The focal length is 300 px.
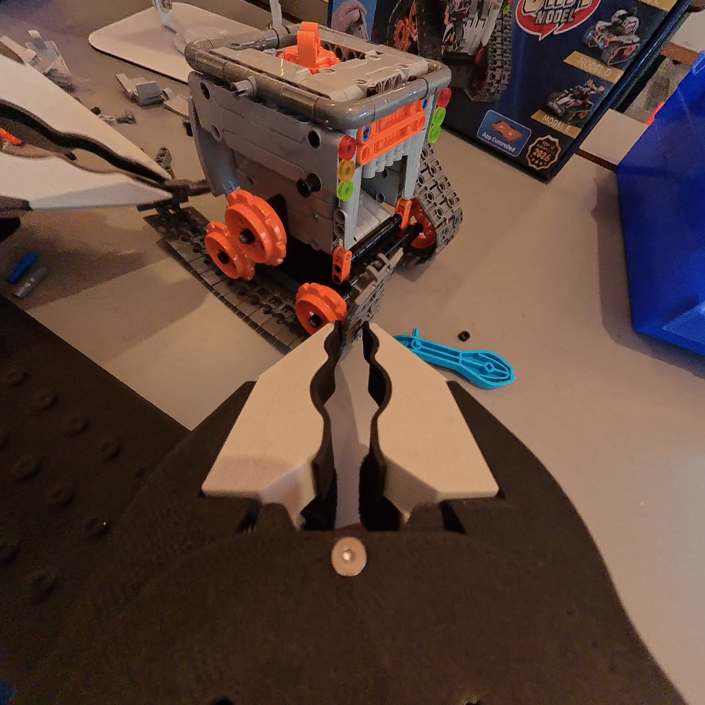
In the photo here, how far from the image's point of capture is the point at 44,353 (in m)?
0.160

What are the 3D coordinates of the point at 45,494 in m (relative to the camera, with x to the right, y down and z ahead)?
(-0.135, 0.062, 0.130)

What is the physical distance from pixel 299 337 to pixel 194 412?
7.6cm

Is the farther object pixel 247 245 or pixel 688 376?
pixel 688 376

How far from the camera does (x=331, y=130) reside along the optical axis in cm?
11.1

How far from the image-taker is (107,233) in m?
0.220

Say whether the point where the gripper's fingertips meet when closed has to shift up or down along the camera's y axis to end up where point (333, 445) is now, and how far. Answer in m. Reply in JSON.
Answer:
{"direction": "down", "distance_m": 0.070}

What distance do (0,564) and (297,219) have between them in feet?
0.630

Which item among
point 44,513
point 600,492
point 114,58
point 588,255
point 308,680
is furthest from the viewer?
point 114,58

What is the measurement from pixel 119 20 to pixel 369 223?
1.602 ft

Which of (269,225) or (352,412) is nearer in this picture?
(269,225)

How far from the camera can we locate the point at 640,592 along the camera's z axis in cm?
16.2

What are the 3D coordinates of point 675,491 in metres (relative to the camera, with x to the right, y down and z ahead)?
(0.208, 0.089, 0.191)

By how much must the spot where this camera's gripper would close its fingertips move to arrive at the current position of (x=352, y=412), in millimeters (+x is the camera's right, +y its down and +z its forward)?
(0, 53, 33)

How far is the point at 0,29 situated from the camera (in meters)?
0.316

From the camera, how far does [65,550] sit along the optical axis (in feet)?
0.402

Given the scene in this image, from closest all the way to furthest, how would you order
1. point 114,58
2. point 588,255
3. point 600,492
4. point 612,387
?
point 600,492
point 612,387
point 588,255
point 114,58

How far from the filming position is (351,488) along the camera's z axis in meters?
0.166

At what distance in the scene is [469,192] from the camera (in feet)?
0.998

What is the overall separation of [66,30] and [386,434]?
1.861 feet

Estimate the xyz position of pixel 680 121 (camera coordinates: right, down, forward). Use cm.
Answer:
(30.8, -21.7, 27.8)

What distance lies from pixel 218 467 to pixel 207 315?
0.522 ft

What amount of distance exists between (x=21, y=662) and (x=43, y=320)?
169 millimetres

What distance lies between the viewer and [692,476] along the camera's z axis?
197 millimetres

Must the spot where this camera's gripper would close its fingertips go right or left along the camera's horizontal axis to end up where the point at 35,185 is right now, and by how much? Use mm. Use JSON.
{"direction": "left", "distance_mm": 149}

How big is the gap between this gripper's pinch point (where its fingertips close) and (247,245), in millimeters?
69

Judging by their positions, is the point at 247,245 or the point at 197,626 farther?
the point at 247,245
